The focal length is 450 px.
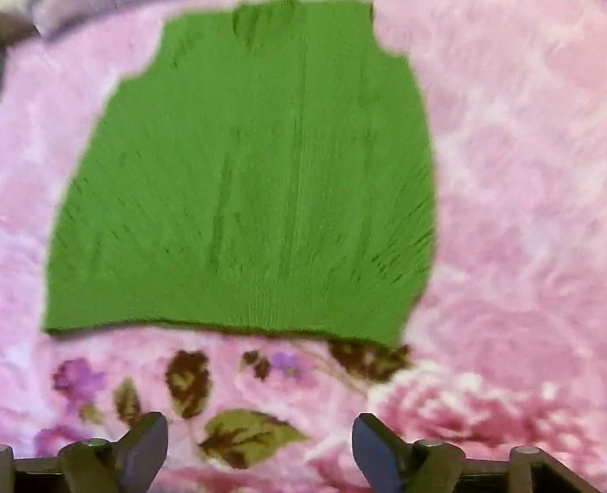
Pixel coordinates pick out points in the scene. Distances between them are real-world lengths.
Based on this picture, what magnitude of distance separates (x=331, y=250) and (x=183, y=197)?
15.8 centimetres

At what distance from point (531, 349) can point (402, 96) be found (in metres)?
0.299

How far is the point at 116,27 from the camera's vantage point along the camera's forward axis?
2.186 feet

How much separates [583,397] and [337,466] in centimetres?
20.0

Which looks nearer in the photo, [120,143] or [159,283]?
[159,283]

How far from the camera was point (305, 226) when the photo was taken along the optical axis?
0.388m

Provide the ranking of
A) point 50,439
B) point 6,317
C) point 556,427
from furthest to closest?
point 6,317
point 50,439
point 556,427

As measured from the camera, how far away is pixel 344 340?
0.332 metres

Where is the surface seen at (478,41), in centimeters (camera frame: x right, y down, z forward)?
(23.7, -28.1, 52.3)

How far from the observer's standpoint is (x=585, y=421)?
0.893 ft

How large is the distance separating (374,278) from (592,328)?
0.631 ft

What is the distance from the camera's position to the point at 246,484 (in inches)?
11.40

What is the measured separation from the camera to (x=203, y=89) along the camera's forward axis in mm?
516

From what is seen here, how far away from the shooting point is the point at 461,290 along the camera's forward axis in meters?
0.342

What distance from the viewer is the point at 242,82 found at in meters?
0.511

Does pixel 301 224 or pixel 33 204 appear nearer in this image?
pixel 301 224

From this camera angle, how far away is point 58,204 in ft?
1.507

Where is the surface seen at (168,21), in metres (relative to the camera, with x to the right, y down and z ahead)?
(-0.207, -0.374, 0.639)

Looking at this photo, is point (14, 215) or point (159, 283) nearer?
point (159, 283)

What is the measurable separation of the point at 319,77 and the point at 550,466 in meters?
0.489

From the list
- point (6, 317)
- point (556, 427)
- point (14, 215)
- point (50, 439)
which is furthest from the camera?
point (14, 215)

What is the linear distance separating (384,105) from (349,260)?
0.655 feet

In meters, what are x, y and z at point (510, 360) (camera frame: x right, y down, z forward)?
(0.159, 0.081, 0.306)
